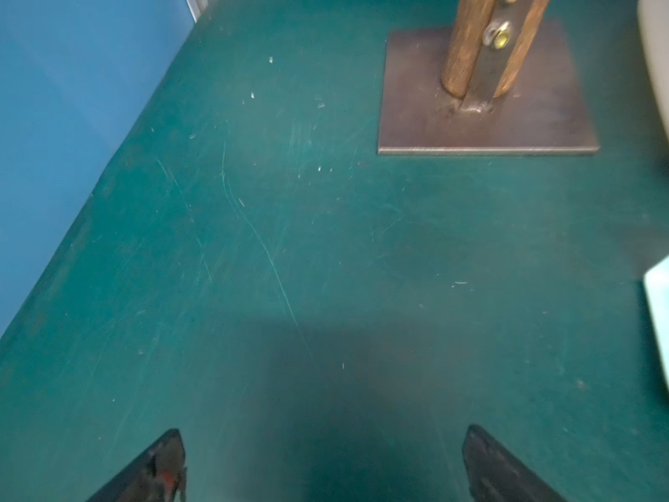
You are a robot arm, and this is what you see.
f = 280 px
Query: Okay, how far behind the point at [372, 258] does the point at [383, 123] sit? (Unit: mm) Format: JSON
Result: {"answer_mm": 45}
Query: Quick one: the point at [472, 112] or the point at [80, 178], which is farther out from the camera? Format: JSON
Result: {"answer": "point at [80, 178]"}
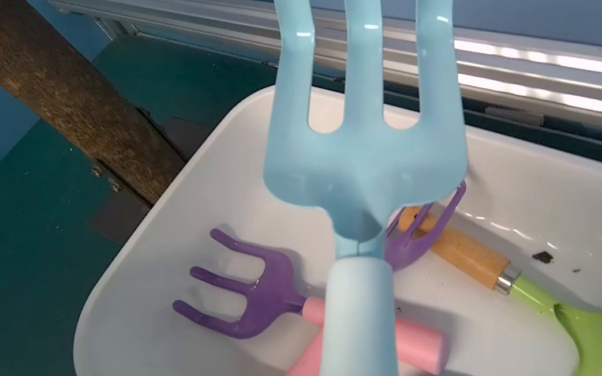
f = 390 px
Query: Okay, how far behind the point at [535, 335] does the point at [75, 265] sit? (Unit: mm) Format: JSON
Result: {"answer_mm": 197}
Query: Quick one: the point at [535, 158] or the point at [225, 315], which is farther out from the camera? Format: JSON
Result: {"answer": "point at [225, 315]"}
